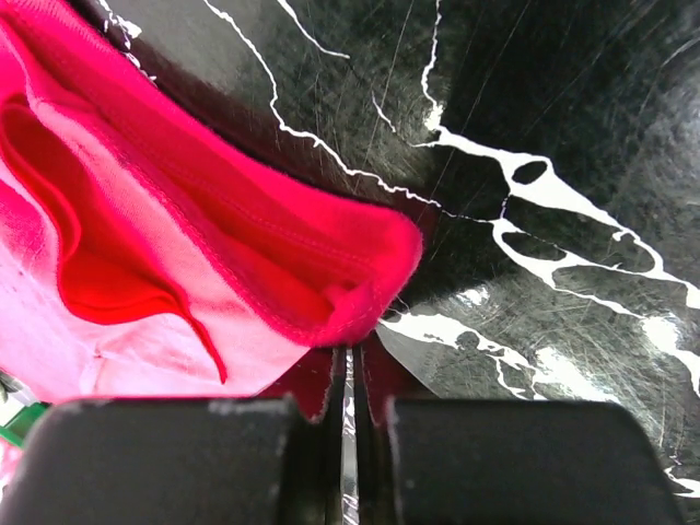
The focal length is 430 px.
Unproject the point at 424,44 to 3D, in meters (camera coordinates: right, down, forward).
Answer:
(0.014, -0.043, 0.082)

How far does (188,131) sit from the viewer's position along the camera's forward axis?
0.391 feet

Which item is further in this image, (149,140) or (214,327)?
(214,327)

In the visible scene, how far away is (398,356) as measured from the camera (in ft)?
0.51

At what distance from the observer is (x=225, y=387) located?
0.721ft

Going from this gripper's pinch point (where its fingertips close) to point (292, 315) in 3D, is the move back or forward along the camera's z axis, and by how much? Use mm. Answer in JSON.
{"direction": "back", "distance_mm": 20}

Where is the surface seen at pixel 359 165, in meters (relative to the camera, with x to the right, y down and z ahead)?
(0.001, -0.025, 0.107)

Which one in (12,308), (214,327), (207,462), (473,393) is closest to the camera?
(207,462)

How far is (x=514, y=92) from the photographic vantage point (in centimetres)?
8.1

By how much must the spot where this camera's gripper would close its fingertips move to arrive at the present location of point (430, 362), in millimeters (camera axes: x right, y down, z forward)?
(28, 14, 1)

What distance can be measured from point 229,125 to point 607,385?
129 mm

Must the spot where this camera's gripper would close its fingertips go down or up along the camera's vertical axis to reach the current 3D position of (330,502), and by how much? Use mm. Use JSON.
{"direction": "down", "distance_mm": 19}

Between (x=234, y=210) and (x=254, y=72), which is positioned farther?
(x=234, y=210)

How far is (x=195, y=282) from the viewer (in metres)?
0.16

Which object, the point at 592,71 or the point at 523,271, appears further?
the point at 523,271

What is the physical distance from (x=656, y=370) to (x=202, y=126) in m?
0.14

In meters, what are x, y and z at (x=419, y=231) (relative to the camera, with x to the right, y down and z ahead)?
(0.017, -0.009, 0.113)

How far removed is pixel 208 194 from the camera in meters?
0.13

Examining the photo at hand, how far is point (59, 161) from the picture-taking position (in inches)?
5.38

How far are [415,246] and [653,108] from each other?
2.25 inches

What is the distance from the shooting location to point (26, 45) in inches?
4.57

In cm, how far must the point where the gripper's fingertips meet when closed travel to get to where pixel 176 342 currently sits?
10.5

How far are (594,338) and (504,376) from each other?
3.4cm

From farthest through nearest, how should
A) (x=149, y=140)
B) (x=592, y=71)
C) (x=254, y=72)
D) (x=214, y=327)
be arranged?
1. (x=214, y=327)
2. (x=149, y=140)
3. (x=254, y=72)
4. (x=592, y=71)

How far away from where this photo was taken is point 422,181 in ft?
0.34

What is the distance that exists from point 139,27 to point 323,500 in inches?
4.57
